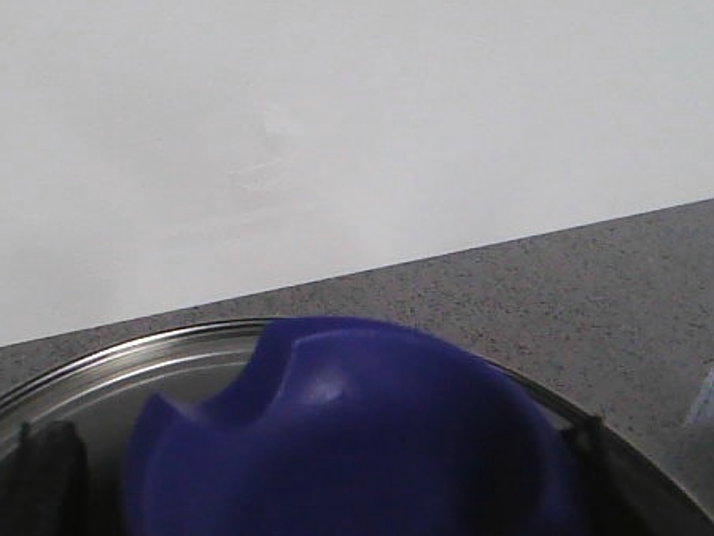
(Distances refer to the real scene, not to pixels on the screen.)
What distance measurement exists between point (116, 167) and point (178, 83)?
0.049 metres

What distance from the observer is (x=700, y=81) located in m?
0.525

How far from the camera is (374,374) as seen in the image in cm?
12.0

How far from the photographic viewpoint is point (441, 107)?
432 mm

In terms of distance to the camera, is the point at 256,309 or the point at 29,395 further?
the point at 256,309

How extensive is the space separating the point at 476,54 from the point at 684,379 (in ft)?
0.667

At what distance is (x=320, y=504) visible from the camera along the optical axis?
0.355 feet

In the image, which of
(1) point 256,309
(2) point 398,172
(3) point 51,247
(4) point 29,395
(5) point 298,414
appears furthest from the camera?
(2) point 398,172

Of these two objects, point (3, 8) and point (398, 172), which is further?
point (398, 172)

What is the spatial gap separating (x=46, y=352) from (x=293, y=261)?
5.53 inches

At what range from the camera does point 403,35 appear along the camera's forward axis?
39.5 cm

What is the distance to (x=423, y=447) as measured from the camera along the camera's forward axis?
11.6 centimetres

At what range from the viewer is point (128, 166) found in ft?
1.185

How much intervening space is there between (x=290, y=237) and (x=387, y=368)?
316 mm

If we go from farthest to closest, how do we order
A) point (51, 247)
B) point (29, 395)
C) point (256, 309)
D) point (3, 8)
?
point (256, 309) → point (51, 247) → point (3, 8) → point (29, 395)

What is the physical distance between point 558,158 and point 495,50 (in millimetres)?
102

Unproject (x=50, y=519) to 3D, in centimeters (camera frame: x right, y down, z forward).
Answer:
(-3.7, 3.1, 9.5)

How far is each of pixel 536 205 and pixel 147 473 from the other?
0.447 m

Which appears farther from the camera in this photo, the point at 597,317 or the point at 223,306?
the point at 597,317

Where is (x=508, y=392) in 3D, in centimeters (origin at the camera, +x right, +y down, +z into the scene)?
(2.2, 1.8, 11.5)

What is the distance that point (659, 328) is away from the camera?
1.489 ft

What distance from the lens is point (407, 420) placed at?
4.65 inches

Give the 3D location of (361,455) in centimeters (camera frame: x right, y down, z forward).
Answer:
(0.1, 2.7, 11.5)
